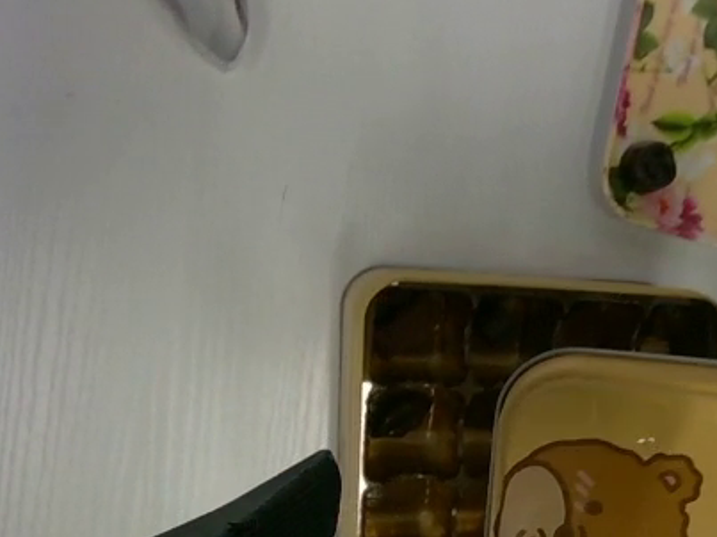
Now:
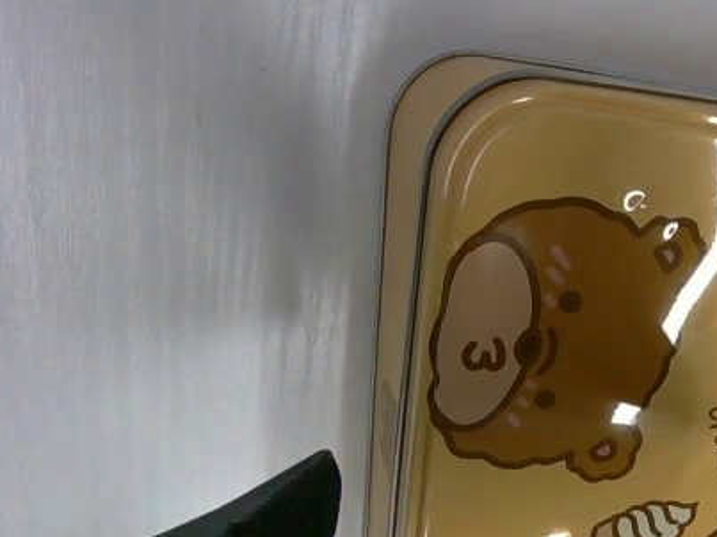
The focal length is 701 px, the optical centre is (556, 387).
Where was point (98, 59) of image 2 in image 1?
[228, 279]
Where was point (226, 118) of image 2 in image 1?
[282, 300]
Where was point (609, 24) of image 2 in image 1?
[470, 244]
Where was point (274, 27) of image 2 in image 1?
[305, 259]
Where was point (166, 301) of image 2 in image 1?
[248, 391]
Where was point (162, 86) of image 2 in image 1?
[254, 288]
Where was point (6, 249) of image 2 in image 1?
[177, 366]
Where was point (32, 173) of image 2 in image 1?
[194, 330]
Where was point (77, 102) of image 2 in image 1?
[217, 297]
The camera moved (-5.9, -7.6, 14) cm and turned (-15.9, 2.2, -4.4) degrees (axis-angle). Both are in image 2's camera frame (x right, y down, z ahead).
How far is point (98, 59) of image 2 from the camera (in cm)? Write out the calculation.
Match in image 1: (228, 279)
Lens distortion: too large to triangulate
Estimated depth ~ 13.6 cm
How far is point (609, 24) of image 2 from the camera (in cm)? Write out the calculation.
Match in image 1: (470, 244)
Lens distortion: small
Without the rotation = (470, 244) rotated by (15.9, -2.2, 4.4) degrees = (452, 13)
Parallax in x = 452 - 609 = -157 px
Pixels from centre = 452 - 556 = -104 px
Depth = (focal length * move right - pixels from centre * move ahead) / parallax = (701 * (-5.9) - (-104) * 14) / (-157) = (-4135.9 - (-1456)) / (-157) = -2679.9 / (-157) = 17.1 cm
